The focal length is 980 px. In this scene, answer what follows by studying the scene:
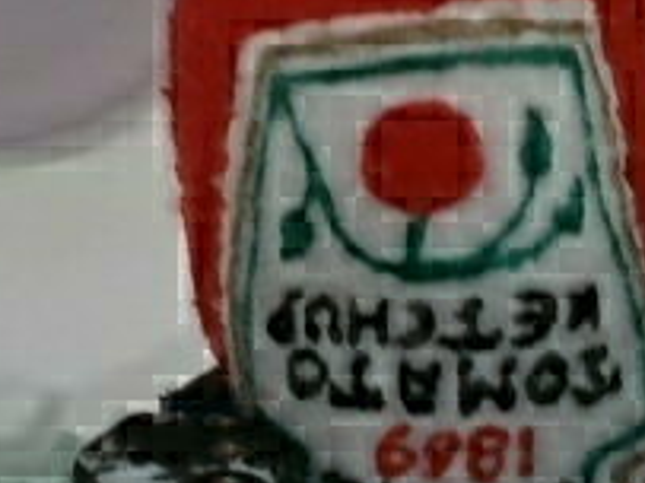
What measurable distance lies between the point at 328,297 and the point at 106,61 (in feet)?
0.962

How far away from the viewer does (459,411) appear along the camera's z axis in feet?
0.439

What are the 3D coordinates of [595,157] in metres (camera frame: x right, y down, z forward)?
(0.037, -0.011, 0.136)

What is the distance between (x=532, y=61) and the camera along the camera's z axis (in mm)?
134

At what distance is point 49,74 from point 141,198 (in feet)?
0.212

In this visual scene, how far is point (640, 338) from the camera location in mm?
138

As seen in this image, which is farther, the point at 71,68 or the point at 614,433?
the point at 71,68

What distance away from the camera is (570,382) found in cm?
13.6

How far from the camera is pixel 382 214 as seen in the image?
0.437 feet

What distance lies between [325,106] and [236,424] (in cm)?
4.4

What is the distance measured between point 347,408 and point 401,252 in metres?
0.022

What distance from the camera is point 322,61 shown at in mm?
132

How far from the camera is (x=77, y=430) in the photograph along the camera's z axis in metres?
0.396

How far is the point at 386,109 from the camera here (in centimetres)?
13.2

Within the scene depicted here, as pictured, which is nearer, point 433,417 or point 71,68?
point 433,417

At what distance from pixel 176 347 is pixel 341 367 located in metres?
0.275

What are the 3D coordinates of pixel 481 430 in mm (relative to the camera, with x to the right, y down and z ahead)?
(21, 25, 134)

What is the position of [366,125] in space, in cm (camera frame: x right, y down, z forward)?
(0.6, -1.6, 13.2)

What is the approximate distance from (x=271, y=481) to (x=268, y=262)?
3.3 centimetres

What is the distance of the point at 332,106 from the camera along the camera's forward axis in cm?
13.2

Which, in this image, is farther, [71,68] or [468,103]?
[71,68]
